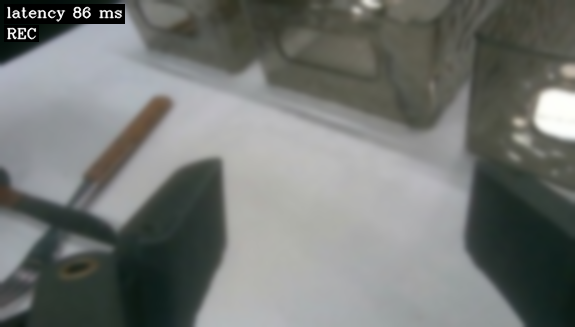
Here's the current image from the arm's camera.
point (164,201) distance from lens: 7.6 cm
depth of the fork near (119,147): 30.1 cm
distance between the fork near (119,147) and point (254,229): 13.5 cm
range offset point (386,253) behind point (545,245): 13.1 cm
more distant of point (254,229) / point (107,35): point (107,35)
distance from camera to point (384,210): 22.1 cm
